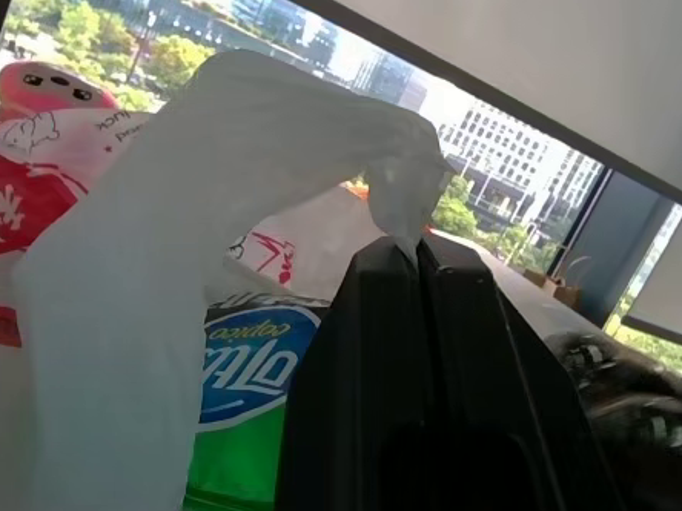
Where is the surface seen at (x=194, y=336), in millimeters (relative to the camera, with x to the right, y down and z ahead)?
(-28, 15, 117)

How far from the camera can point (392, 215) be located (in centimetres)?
9.9

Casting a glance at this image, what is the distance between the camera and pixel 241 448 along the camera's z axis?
0.344ft

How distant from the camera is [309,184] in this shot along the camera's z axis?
0.392 ft

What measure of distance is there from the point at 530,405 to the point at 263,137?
0.246 ft

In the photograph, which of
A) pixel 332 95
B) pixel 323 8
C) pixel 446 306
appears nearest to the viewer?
pixel 446 306

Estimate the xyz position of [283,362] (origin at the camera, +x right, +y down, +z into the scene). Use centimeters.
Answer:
(-1.0, 1.9, 11.1)

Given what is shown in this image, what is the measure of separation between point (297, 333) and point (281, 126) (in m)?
0.040

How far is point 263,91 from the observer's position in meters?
0.118

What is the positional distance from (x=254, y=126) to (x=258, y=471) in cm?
6.3

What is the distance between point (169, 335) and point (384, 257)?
0.173 ft

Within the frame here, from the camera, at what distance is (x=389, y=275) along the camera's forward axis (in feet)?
0.256

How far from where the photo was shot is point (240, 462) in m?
0.104

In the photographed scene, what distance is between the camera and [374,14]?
0.691 meters

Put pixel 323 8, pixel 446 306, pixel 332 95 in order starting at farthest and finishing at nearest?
pixel 323 8 → pixel 332 95 → pixel 446 306

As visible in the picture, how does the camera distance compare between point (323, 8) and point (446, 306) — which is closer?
point (446, 306)

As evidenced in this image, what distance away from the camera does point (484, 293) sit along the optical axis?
0.076 meters

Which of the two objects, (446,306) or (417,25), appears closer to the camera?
(446,306)

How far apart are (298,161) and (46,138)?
18.2 cm

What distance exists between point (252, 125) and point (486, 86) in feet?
2.372

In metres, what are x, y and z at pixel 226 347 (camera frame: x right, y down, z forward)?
(-0.022, 0.017, 0.117)

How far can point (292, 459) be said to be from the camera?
0.064 meters
